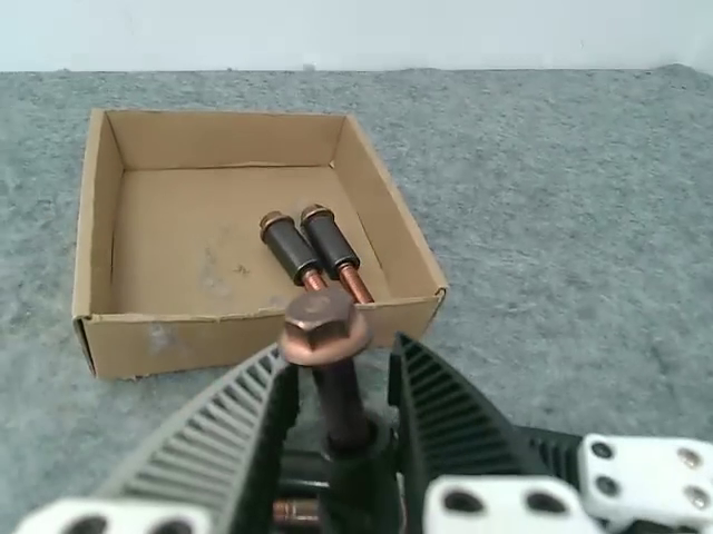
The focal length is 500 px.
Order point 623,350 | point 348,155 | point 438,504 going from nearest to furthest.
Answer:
point 438,504
point 623,350
point 348,155

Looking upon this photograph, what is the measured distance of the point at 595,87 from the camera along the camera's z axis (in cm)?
46.7

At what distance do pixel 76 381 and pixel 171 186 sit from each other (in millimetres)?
123

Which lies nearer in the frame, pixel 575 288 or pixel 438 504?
pixel 438 504

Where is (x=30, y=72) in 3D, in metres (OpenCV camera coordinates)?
(-0.222, -0.135, 0.344)

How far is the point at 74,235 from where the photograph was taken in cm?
25.1

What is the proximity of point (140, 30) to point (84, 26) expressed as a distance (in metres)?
0.037

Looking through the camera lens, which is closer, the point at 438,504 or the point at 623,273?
the point at 438,504

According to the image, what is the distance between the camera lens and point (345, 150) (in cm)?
31.6

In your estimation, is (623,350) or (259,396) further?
(623,350)

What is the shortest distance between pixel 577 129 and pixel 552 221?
0.442ft

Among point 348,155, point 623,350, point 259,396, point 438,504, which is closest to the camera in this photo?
point 438,504

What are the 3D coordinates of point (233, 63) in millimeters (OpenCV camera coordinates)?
(-97, -164, 402)

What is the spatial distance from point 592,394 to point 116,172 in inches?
10.21

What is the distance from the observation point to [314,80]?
396 millimetres

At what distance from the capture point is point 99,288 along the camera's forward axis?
0.194 m

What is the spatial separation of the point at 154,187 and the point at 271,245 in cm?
8.1

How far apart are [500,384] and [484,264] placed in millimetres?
77

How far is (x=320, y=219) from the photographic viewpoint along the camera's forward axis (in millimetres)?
264

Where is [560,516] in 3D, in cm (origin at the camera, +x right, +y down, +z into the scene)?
(2.9, 3.5, 7.1)

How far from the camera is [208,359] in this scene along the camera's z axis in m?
0.209

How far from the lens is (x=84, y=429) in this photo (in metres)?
0.187

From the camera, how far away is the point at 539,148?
0.378 m
